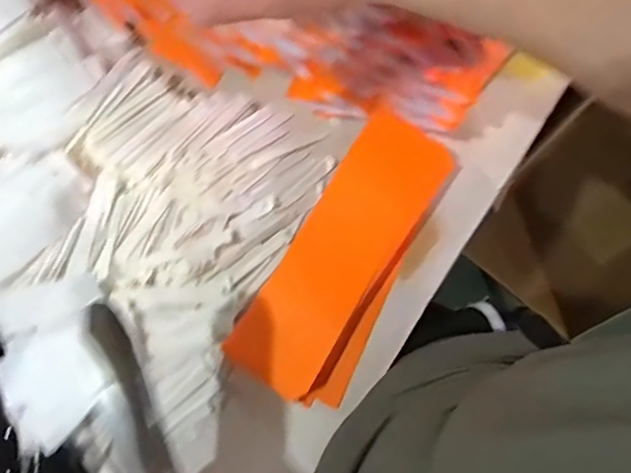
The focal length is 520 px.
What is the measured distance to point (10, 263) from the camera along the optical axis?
0.465 metres

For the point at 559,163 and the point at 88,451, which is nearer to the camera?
the point at 88,451

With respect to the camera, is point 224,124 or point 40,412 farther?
point 224,124

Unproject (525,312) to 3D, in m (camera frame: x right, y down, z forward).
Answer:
(0.421, 0.152, 1.061)

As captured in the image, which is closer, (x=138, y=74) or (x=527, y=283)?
(x=138, y=74)

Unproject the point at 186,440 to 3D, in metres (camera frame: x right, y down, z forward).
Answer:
(-0.112, 0.177, 0.450)

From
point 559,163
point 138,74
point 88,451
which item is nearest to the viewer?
point 88,451

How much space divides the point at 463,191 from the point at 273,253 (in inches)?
8.16

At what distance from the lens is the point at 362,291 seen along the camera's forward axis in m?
0.494

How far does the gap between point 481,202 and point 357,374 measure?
21.5cm

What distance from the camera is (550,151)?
1062mm

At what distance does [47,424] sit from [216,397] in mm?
150

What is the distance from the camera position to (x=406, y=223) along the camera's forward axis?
50.6 centimetres

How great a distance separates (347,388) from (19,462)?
0.966 ft

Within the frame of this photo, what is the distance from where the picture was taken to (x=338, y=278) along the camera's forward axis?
0.487m

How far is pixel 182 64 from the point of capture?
0.570m

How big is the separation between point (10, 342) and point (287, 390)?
25.4 centimetres

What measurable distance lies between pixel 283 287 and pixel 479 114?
28.8 centimetres

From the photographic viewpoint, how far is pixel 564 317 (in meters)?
1.061

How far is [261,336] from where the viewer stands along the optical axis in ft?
1.498

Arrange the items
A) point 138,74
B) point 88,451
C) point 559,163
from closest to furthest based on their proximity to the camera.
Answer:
point 88,451 < point 138,74 < point 559,163

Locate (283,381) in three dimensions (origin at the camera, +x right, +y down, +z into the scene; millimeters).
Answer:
(-28, 126, 454)

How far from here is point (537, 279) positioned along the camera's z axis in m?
1.102
